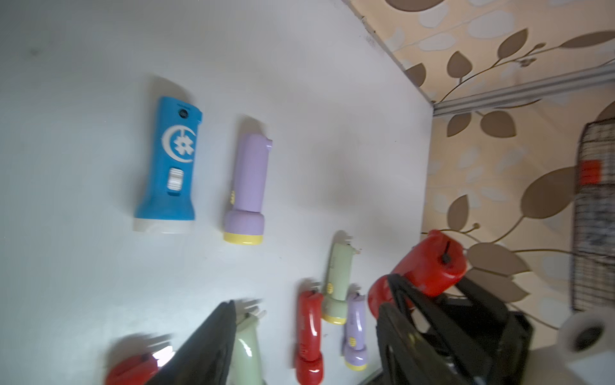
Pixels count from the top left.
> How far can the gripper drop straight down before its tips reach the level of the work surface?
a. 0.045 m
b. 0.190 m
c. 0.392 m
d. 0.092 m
b
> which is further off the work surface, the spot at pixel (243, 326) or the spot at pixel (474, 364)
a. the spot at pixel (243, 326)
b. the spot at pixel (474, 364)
b
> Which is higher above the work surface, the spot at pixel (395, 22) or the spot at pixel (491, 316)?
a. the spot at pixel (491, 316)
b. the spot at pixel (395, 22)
a
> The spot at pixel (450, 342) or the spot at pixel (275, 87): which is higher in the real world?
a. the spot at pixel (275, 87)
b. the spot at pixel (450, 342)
b
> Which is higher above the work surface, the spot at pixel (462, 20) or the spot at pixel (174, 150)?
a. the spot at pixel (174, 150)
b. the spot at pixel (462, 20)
b
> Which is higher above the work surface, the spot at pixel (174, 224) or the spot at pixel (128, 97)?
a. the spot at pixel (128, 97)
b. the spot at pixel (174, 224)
b
